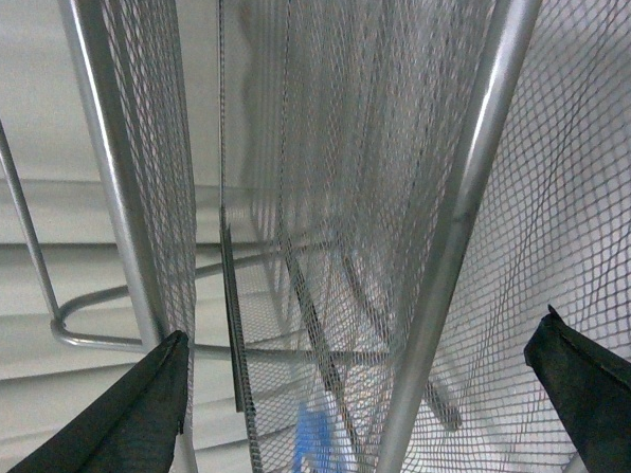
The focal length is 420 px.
- what is distance of point [23, 77] to the camera
[centimetres] Use a full sentence.
- The camera is separated from point [23, 77] by 34.0cm.
- Quick one: depth of point [519, 5], in centimetres? Use a full sentence.
- Looking through the camera, point [519, 5] is about 6.6cm away.
- Camera-to-point [16, 395] range, in centimetres? Use a full sentence.
- The camera is separated from point [16, 395] by 48.8cm.
